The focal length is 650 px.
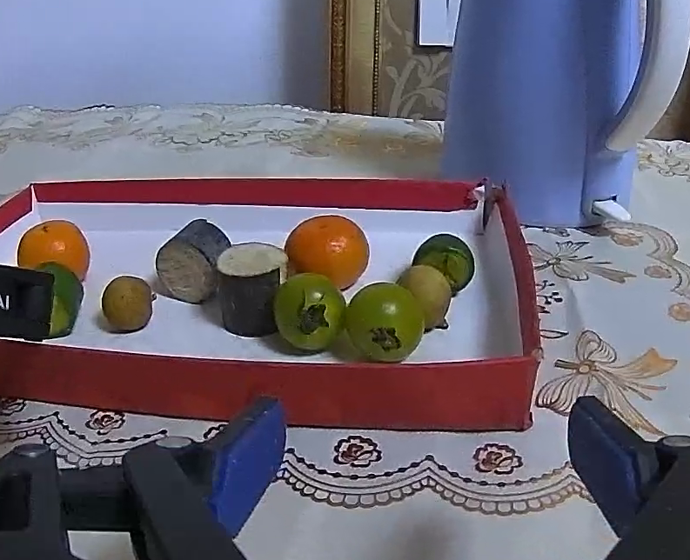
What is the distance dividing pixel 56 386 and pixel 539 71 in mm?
336

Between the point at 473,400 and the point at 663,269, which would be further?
the point at 663,269

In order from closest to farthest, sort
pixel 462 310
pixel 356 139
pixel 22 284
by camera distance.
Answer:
pixel 22 284 < pixel 462 310 < pixel 356 139

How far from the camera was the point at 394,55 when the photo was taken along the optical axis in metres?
0.94

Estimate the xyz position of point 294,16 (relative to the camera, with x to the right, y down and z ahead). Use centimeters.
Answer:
(-9.0, -42.5, 99.5)

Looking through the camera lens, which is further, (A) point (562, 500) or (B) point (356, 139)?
(B) point (356, 139)

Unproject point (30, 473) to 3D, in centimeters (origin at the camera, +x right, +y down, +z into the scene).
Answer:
(-4.6, 2.8, 8.3)

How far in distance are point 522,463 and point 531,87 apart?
26.4 cm

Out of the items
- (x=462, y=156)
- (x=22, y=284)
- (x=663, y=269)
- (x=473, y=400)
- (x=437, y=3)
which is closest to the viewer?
(x=22, y=284)

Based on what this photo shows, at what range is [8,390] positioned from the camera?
263 millimetres

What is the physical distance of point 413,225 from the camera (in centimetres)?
40.6

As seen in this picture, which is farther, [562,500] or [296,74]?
[296,74]

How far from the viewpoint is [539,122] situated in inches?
15.98

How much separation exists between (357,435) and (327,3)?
0.80m

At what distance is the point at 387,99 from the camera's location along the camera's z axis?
97.0 cm

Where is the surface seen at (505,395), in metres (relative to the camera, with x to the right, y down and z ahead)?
(0.060, 0.044, 0.237)

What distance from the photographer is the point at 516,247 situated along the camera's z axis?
1.077 ft

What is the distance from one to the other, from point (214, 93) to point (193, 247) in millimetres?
794

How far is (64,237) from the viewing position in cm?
34.0

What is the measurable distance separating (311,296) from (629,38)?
278 mm

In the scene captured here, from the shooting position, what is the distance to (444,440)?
244 mm

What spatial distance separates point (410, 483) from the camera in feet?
0.74

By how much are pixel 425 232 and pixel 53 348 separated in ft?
0.79
